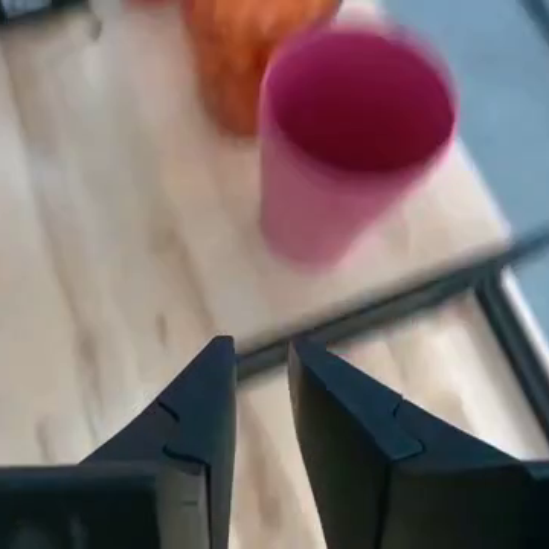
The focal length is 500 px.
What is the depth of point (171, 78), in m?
0.35
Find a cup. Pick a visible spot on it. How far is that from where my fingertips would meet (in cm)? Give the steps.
Where the fingertips would meet: pixel (274, 357), depth ≈ 10.9 cm
Cup: pixel (356, 98), depth ≈ 22.7 cm
Ahead = object depth - fingertip depth = 22.7 - 10.9 = 11.8 cm
Right of the fingertips ≈ 4.9 cm
Down from the fingertips ≈ -9.8 cm
Straight-line distance = √(ahead² + right² + down²) = √(11.8² + 4.9² + (-9.8)²) = 16.1 cm
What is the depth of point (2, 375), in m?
0.43
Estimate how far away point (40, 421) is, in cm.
42.2
